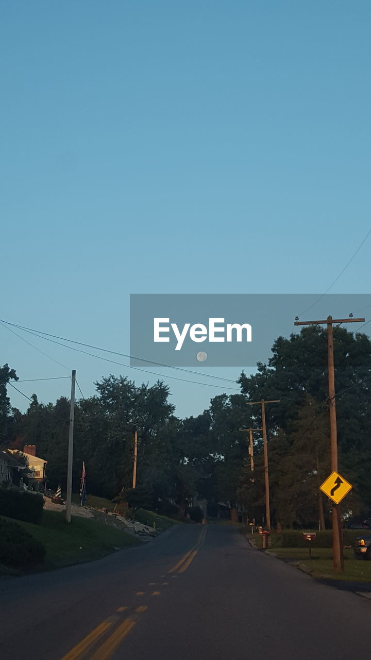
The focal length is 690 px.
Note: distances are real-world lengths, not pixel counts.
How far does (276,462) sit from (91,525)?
22.8 meters

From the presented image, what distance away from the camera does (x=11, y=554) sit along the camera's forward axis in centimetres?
2381

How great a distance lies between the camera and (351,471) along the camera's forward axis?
6506 centimetres

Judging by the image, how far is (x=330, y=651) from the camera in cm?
927

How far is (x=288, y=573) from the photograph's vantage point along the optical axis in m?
24.3

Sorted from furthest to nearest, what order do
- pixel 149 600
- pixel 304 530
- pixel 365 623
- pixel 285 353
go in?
pixel 285 353 > pixel 304 530 > pixel 149 600 > pixel 365 623

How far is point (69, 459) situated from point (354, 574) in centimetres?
2451

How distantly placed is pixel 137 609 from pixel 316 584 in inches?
341

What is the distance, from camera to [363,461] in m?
70.6

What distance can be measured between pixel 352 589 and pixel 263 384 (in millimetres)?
60964

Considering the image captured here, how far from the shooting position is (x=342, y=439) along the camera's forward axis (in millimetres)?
70938

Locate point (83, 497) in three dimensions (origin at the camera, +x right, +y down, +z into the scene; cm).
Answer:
(-1084, 1772, 7306)

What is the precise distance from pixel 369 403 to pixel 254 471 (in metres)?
16.4

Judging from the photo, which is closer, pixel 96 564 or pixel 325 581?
pixel 325 581

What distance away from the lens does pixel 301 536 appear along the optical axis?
156ft

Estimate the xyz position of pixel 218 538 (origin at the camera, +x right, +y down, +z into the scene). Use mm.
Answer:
(2919, 18305, 60562)

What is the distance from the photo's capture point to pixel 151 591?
1664 cm

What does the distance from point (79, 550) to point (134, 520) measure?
135ft

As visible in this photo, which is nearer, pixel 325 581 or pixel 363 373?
pixel 325 581

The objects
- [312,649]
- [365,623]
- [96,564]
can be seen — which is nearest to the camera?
[312,649]

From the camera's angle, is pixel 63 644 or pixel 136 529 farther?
pixel 136 529

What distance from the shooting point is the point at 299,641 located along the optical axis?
32.6 feet

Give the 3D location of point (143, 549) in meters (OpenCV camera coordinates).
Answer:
(-2.73, 14.26, 44.84)
